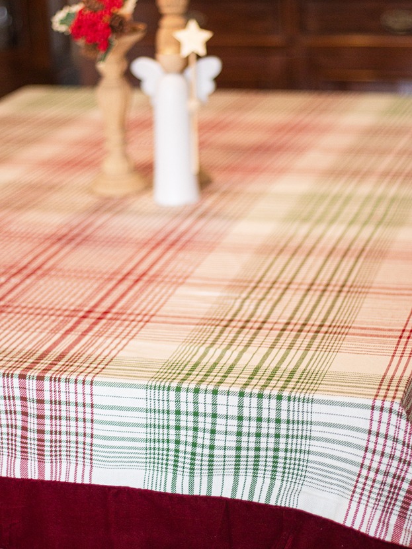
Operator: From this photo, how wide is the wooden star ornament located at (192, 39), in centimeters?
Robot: approximately 4.7 cm
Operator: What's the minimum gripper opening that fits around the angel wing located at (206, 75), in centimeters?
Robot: approximately 4.5 cm
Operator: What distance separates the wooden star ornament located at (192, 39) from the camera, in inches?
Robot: approximately 72.5 in
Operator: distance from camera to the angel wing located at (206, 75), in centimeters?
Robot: approximately 191.1 cm
